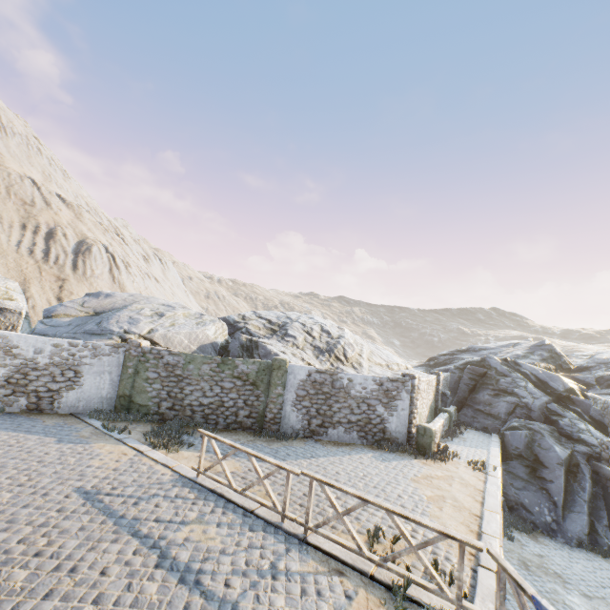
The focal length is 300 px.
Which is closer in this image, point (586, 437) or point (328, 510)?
point (328, 510)

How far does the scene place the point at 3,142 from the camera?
165 feet

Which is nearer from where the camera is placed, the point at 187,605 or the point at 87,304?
the point at 187,605

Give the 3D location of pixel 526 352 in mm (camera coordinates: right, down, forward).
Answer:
(17880, 3807, 24609)

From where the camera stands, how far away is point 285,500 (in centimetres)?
681

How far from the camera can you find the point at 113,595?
14.9ft

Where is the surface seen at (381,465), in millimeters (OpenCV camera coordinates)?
(2765, 5788, 10992)

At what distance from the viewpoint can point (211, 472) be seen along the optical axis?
8.84m

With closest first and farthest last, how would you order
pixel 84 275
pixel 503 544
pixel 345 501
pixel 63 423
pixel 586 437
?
1. pixel 345 501
2. pixel 63 423
3. pixel 503 544
4. pixel 586 437
5. pixel 84 275

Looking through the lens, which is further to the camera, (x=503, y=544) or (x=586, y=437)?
(x=586, y=437)

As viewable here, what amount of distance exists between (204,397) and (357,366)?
11.0 m

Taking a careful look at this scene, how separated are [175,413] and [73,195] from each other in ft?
216

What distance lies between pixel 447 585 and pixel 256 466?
14.3ft

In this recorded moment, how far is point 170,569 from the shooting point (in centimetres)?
516

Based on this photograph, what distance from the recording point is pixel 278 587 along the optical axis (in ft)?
16.6

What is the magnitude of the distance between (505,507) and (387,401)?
356 inches

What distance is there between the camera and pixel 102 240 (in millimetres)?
44906

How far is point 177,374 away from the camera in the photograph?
43.0 feet

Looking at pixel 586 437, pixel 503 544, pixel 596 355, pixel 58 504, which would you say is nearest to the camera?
pixel 58 504

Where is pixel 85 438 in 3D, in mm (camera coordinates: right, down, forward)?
(-7288, 4442, 10117)

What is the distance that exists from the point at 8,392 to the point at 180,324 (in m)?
7.19

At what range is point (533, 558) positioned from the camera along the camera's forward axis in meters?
12.1

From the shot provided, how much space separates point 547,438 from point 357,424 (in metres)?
10.7
